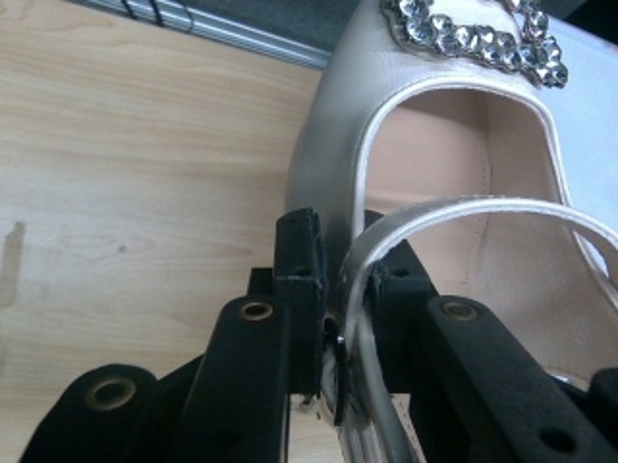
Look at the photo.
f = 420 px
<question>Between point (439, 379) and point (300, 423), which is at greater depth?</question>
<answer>point (300, 423)</answer>
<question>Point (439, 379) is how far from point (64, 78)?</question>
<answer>approx. 33.9 cm</answer>
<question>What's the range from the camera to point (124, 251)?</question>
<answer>approx. 27.9 cm</answer>
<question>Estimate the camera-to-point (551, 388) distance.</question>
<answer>approx. 5.7 cm</answer>
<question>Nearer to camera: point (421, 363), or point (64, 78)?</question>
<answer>point (421, 363)</answer>
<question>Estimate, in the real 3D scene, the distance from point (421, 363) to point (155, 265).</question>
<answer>approx. 24.4 cm</answer>
